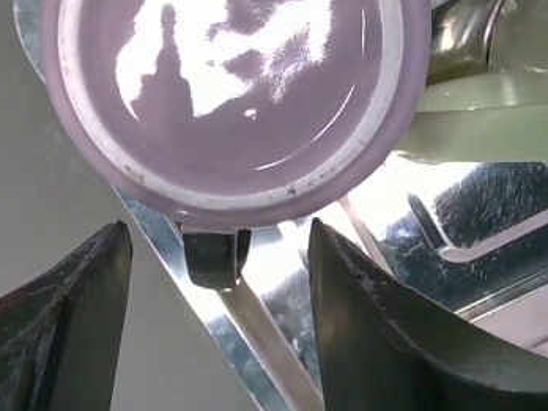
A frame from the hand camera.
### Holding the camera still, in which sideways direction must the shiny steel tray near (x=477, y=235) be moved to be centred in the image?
Left

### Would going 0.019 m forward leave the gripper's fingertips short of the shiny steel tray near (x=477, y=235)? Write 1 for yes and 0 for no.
1

